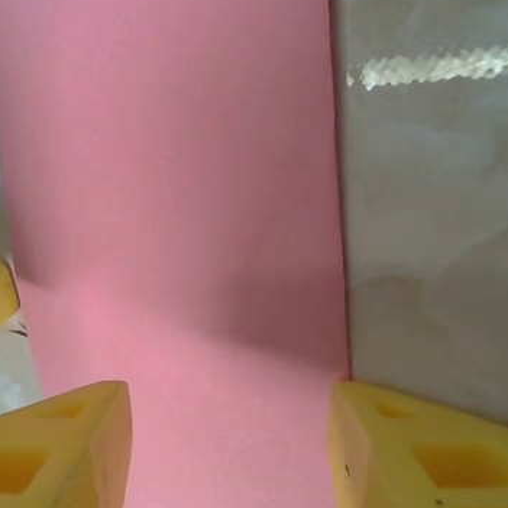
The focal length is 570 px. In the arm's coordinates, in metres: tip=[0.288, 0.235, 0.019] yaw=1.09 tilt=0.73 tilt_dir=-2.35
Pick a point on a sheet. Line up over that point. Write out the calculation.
Sheet: pixel (158, 86)
Spot straight below the gripper: (273, 378)
Error right in the image ≈ -0.025 m
Error up in the image ≈ 0.051 m
Image right, in the arm's axes = (cos(yaw), sin(yaw)) = (cos(1.09), sin(1.09)) = (0.462, 0.887)
Image up, in the arm's axes = (-sin(yaw), cos(yaw)) = (-0.887, 0.462)
Move = error right × image right + error up × image up = -0.025 × (0.462, 0.887) + 0.051 × (-0.887, 0.462) = (-0.057, 0.001) m
Target = tip + move = (0.288, 0.235) + (-0.057, 0.001) = (0.231, 0.236) m
Distance to move = √((-0.057)² + 0.001²) = 0.057 m
Already lined up (within 0.02 m)? 0.057 ≥ 0.02, so no
